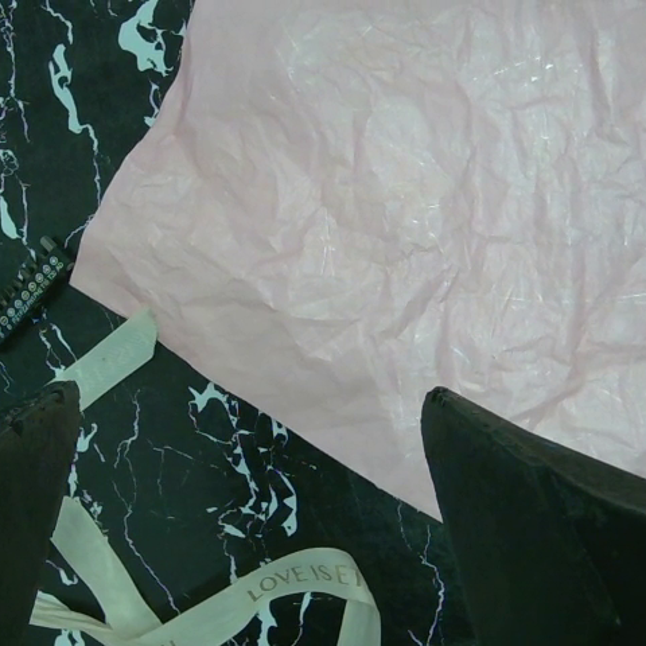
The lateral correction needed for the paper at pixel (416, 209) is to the right.
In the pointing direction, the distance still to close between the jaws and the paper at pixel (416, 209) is 6 inches.
